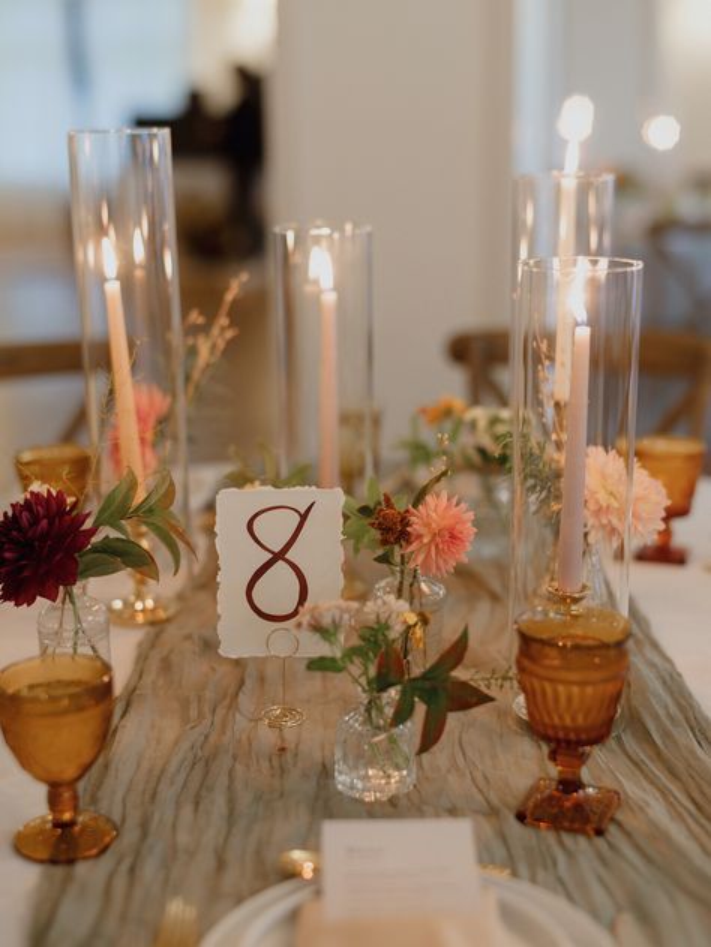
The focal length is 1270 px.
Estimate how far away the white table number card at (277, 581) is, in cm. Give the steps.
Edge pixels: (280, 487), (280, 657)
Physical size ≈ 15.1 cm
Size in pixels = 657 − 487 = 170 px
Distance from the camera = focal length × physical size / size in pixels = 1270 × 15.1 / 170 = 112.8 cm
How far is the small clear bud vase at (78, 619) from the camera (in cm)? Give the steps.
Edge pixels: (79, 584), (79, 654)
Physical size ≈ 6.7 cm
Size in pixels = 654 − 584 = 70 px
Distance from the camera = focal length × physical size / size in pixels = 1270 × 6.7 / 70 = 121.6 cm
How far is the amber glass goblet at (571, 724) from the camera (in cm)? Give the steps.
Edge pixels: (579, 608), (569, 832)
Physical size ≈ 16.9 cm
Size in pixels = √((579 − 569)² + (832 − 608)²) = 224 px
Distance from the camera = focal length × physical size / size in pixels = 1270 × 16.9 / 224 = 95.8 cm
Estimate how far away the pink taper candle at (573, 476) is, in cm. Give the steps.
Edge pixels: (577, 326), (570, 594)
Physical size ≈ 24.0 cm
Size in pixels = √((577 − 570)² + (594 − 326)²) = 268 px
Distance from the camera = focal length × physical size / size in pixels = 1270 × 24.0 / 268 = 113.7 cm
